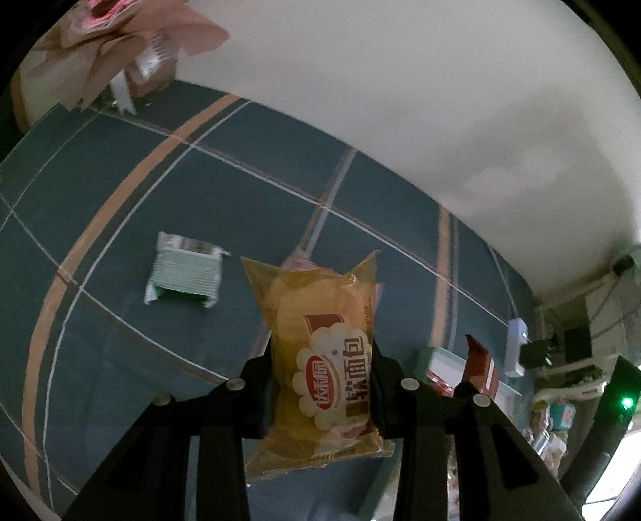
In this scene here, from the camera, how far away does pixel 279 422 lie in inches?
3.17

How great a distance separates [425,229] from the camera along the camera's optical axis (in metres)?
0.37

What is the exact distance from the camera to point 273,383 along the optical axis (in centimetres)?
8.5

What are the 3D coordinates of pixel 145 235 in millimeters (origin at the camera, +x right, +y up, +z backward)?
(-181, 41, -209)

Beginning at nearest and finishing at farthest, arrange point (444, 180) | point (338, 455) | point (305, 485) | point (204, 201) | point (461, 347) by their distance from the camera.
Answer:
1. point (338, 455)
2. point (305, 485)
3. point (204, 201)
4. point (461, 347)
5. point (444, 180)

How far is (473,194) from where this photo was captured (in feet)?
1.23

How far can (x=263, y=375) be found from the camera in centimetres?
8.4

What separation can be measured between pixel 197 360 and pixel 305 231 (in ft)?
0.59

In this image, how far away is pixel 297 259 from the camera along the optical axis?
10.23 inches

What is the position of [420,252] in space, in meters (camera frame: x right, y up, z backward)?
(0.153, 0.035, -0.345)

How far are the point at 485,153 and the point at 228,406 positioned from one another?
0.45m

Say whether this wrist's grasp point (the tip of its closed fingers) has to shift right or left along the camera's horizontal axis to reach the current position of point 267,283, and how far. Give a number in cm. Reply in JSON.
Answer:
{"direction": "left", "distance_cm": 2.1}

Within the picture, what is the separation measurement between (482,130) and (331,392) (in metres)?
0.41

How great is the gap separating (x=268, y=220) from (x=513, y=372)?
49.3 cm

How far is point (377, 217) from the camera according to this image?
13.19 inches

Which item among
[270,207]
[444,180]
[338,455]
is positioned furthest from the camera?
[444,180]

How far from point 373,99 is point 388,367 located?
0.37 metres

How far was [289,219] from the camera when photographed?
11.04 inches

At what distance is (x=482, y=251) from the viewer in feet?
1.40

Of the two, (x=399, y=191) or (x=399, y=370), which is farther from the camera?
(x=399, y=191)

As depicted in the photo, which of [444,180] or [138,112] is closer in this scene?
[138,112]

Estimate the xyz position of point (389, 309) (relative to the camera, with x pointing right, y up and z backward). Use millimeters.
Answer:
(86, -41, -287)

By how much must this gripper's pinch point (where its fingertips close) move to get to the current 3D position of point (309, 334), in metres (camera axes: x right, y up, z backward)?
(-0.003, 0.014, 0.044)

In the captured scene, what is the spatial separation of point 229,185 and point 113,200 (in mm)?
149

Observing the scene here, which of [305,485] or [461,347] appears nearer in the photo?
[305,485]

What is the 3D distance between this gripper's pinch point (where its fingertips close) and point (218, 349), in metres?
0.12

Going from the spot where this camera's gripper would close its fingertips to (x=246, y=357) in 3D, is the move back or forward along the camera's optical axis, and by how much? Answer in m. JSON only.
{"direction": "forward", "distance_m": 0.080}
